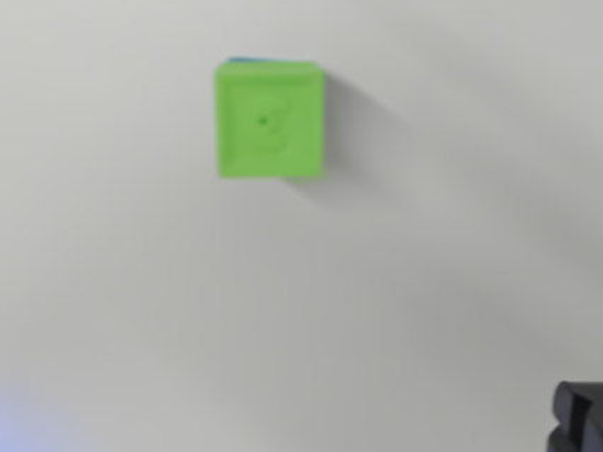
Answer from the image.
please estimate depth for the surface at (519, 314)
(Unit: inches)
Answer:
19.7 in
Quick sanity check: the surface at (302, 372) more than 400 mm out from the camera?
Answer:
yep
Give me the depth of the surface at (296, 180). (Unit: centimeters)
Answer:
47.0 cm
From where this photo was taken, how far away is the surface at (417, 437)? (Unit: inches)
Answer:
20.8 in
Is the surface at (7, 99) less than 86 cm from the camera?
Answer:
yep
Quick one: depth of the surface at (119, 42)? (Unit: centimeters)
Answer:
44.2 cm
